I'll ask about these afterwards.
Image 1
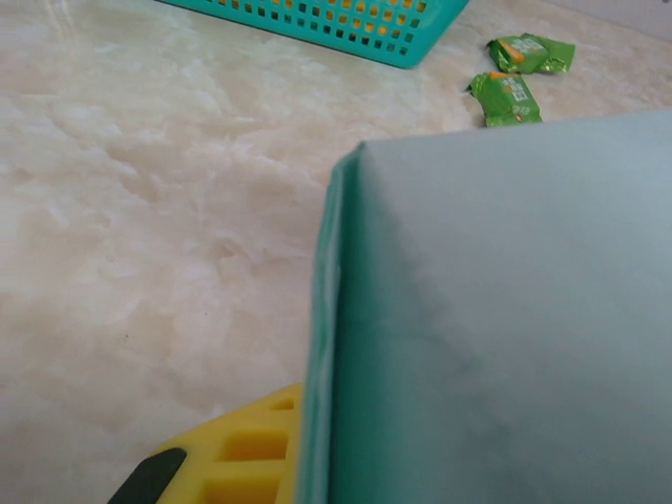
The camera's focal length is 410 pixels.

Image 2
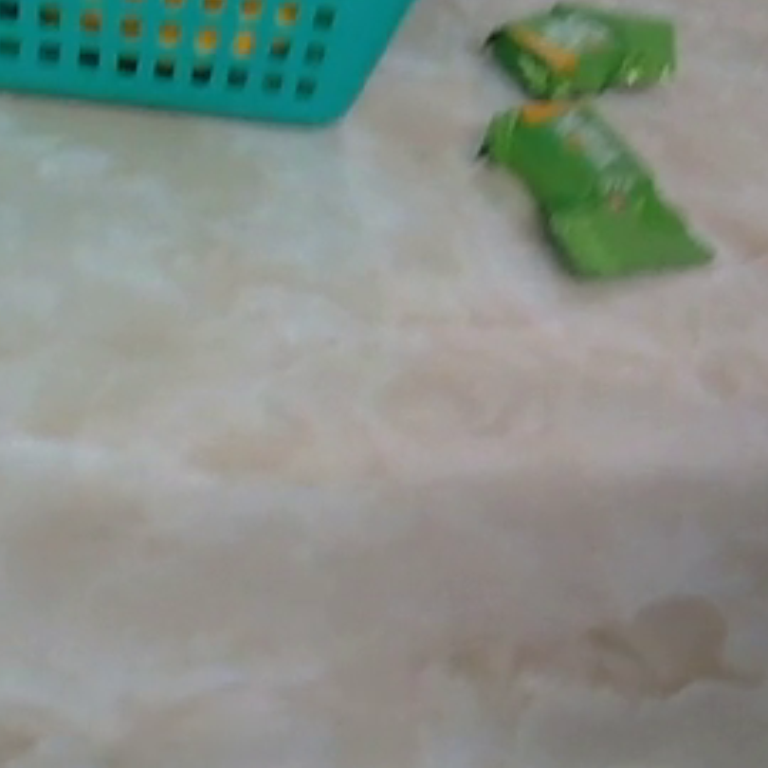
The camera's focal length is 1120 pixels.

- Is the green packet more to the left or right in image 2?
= right
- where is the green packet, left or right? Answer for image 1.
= right
